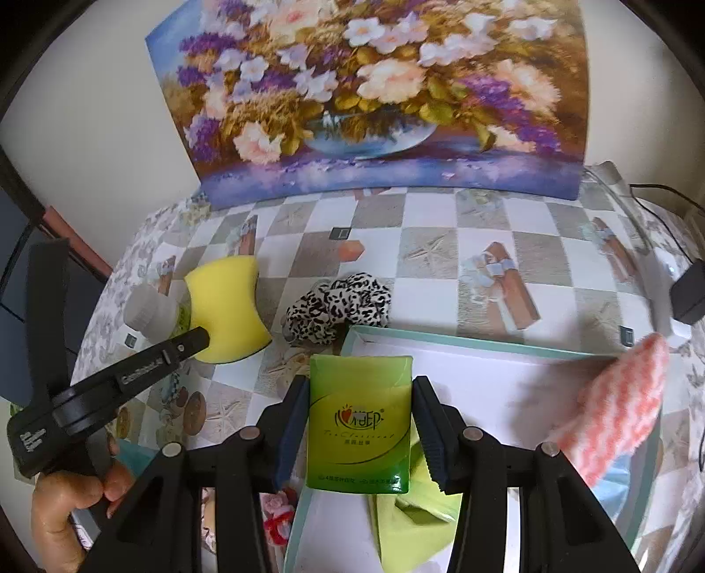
The straight-line distance between the leopard-print scrunchie located at 339,306 and the shallow box located at 485,344 is 5 inches.
The range from the camera to the shallow box located at 485,344 is 7 inches.
Between the sponge located at 227,309 and the green tissue pack located at 359,419, the one that comes first in depth is the green tissue pack.
Ranking the crumpled lime-green cloth located at 410,520 and the leopard-print scrunchie located at 339,306 by depth, the farther comes out as the leopard-print scrunchie.
From the lens, the spot at 435,213 is about 11 inches away.
